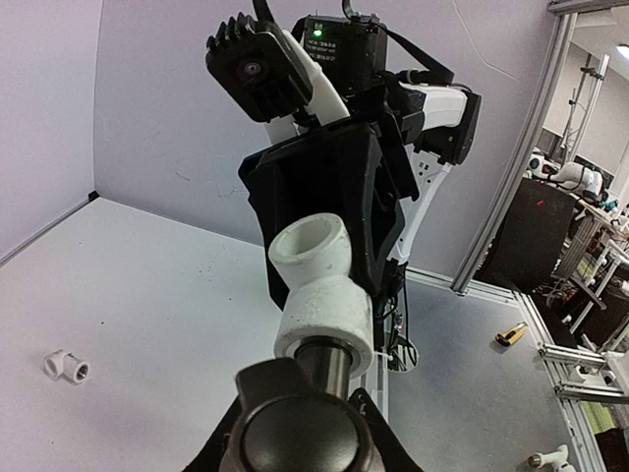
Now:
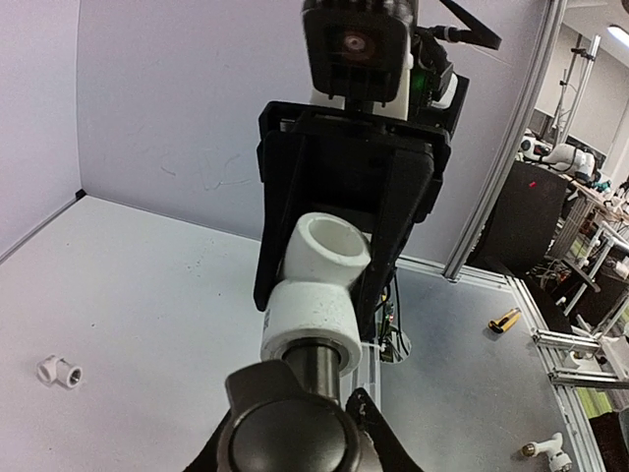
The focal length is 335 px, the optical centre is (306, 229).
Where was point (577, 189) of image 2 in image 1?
[584, 208]
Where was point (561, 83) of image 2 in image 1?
[570, 102]
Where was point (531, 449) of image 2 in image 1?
[536, 460]
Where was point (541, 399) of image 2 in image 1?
[546, 412]
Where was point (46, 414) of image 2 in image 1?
[51, 407]
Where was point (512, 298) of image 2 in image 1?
[519, 312]
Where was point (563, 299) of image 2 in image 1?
[569, 318]
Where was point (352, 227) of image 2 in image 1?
moved
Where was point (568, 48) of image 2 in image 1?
[578, 67]
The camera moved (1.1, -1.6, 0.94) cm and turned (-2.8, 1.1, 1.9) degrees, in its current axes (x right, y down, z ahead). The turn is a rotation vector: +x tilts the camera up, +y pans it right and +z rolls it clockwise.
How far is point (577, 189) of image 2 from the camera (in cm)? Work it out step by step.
Match in image 1: (584, 208)
Lens distortion: too large to triangulate
Depth ≈ 214.7 cm
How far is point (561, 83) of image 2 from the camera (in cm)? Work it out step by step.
Match in image 1: (570, 102)
Lens distortion: too large to triangulate
Depth ≈ 192.3 cm
